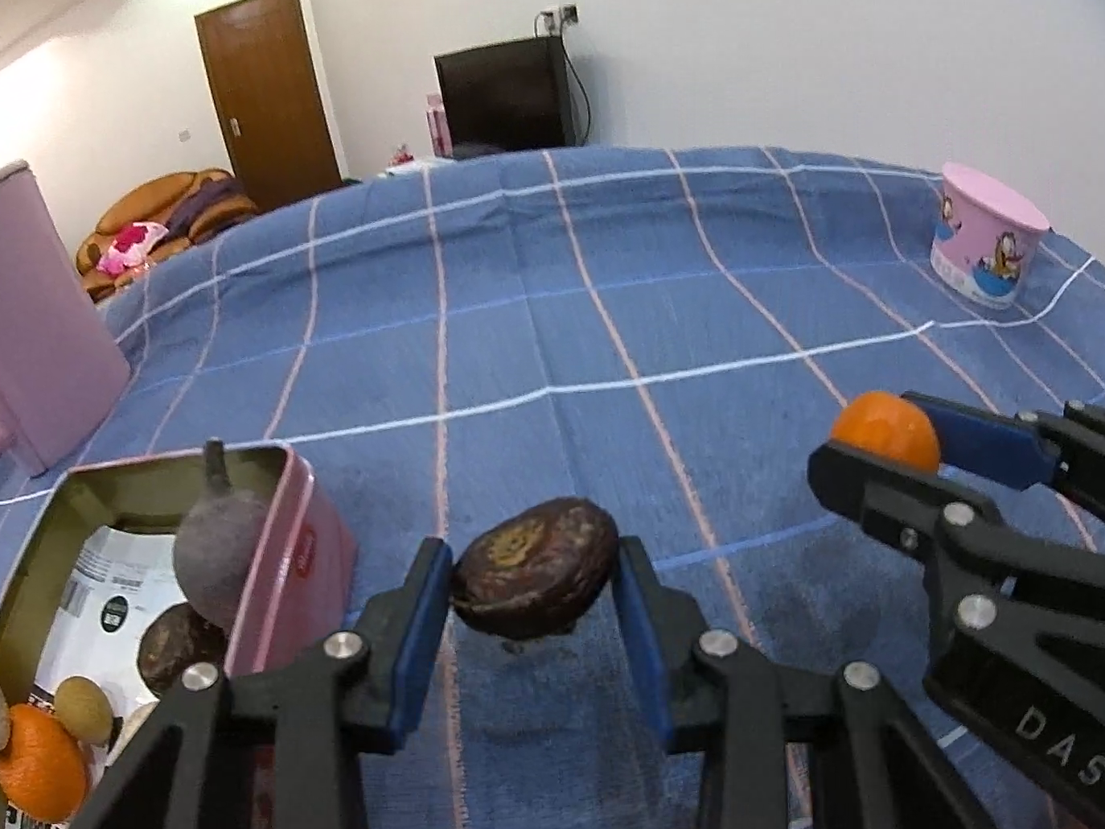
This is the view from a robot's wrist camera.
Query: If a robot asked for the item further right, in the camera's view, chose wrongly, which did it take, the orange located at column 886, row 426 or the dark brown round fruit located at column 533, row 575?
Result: The dark brown round fruit
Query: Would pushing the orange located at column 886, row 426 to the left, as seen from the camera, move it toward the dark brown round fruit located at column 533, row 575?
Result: Yes
